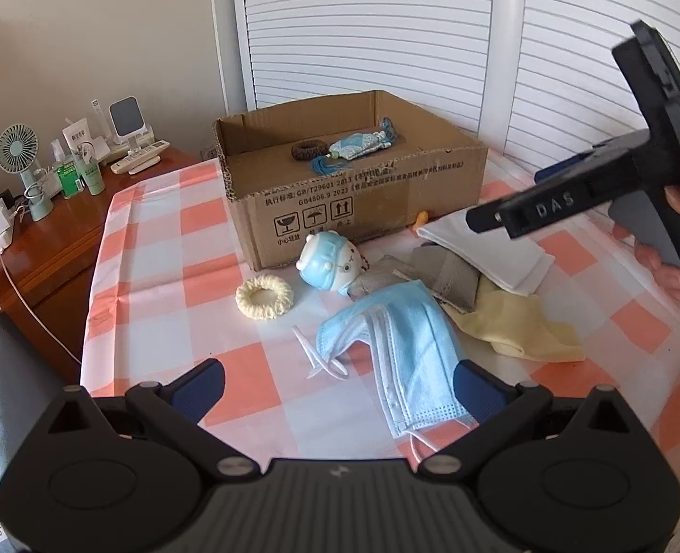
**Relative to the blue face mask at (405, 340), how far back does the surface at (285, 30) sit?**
about 52.7 centimetres

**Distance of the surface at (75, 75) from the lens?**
about 58.1 centimetres

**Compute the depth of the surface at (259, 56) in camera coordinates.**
about 83.0 centimetres

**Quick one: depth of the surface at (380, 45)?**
about 58.4 centimetres

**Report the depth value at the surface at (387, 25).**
about 54.3 centimetres

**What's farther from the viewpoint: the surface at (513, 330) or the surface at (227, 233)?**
the surface at (227, 233)

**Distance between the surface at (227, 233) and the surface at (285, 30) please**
about 67.0 centimetres

